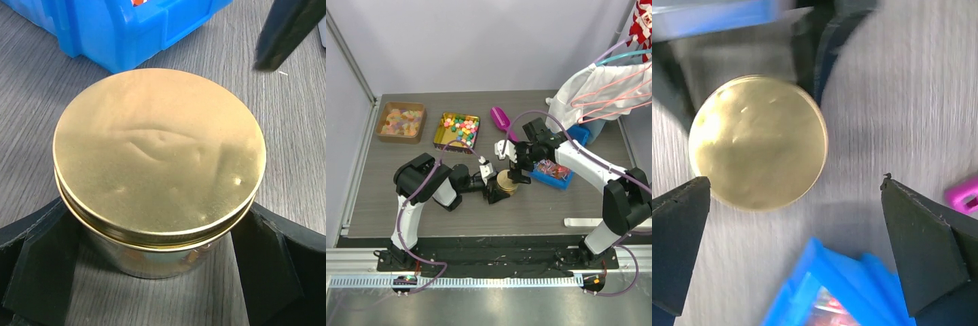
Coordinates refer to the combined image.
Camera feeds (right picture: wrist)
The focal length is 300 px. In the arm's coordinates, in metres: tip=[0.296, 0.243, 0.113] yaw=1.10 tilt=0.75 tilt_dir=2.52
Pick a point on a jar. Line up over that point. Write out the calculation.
Jar: at (795, 190)
Where the gripper would land: (788, 174)
Offset right in the picture: about 0.005 m
Offset up in the picture: about -0.010 m
Picture right, in the arm's axes = (cos(yaw), sin(yaw)) = (cos(1.10), sin(1.10)) = (0.454, 0.891)
Picture up, in the arm's axes = (-sin(yaw), cos(yaw)) = (-0.891, 0.454)
Move = offset right * picture right + offset up * picture up = 0.005 * (0.454, 0.891) + (-0.010) * (-0.891, 0.454) = (0.011, 0.000) m
New position = tip + move = (0.296, 0.243) + (0.011, 0.000) = (0.307, 0.243) m
Length of the move = sqrt(0.011^2 + 0.000^2) = 0.011 m
Lined up before the move (within 0.02 m)? 0.011 < 0.02, so yes
